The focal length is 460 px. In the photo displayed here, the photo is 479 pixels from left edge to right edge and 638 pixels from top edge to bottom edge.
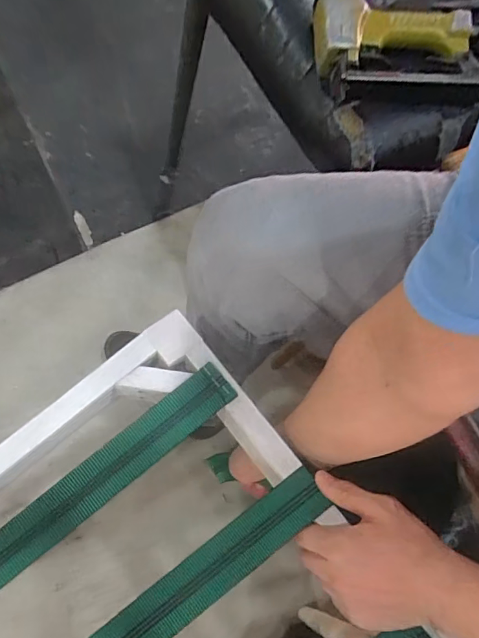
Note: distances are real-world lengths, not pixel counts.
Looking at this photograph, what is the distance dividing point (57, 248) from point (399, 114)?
0.670 metres

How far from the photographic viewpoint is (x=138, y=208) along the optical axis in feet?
3.496

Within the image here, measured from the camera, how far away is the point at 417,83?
619 mm

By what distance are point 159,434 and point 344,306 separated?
0.208m

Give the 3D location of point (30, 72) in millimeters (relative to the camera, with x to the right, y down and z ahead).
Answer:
(-509, -573, 1174)

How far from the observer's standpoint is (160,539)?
781 mm

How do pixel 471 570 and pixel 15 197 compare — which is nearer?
pixel 471 570

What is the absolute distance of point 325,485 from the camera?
0.433 m

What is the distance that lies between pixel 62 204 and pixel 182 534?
0.743 metres

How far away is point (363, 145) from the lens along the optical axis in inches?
23.56

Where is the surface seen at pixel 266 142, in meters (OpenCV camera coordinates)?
(0.049, -0.403, 1.243)

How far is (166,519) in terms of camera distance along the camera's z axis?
2.614 ft

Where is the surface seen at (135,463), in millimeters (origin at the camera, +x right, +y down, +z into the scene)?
(-101, 142, 425)

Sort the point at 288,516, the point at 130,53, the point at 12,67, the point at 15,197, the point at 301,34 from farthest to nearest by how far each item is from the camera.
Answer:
the point at 130,53 → the point at 12,67 → the point at 15,197 → the point at 301,34 → the point at 288,516

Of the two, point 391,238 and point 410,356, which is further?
point 391,238

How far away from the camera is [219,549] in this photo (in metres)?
0.403

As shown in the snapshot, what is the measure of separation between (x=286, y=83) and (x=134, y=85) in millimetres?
812

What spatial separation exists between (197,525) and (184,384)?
0.462 metres

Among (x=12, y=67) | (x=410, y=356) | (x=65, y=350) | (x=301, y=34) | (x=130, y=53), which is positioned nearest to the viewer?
(x=410, y=356)

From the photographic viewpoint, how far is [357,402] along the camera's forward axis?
393mm

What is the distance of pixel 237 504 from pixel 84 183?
78.2 cm

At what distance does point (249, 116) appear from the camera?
1238 millimetres

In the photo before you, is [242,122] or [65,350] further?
[242,122]
